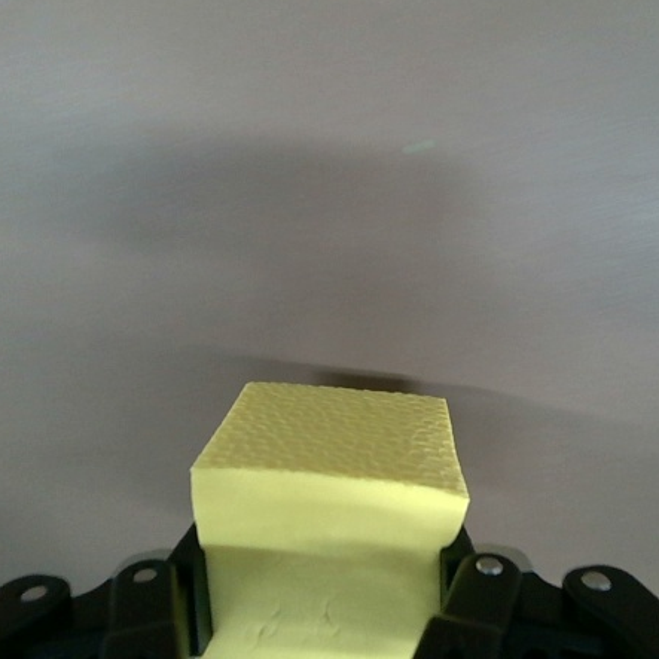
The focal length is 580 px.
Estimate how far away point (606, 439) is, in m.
0.20
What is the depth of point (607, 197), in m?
0.18
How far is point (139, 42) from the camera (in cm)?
18.7
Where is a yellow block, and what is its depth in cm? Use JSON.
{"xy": [330, 496], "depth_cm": 11.4}
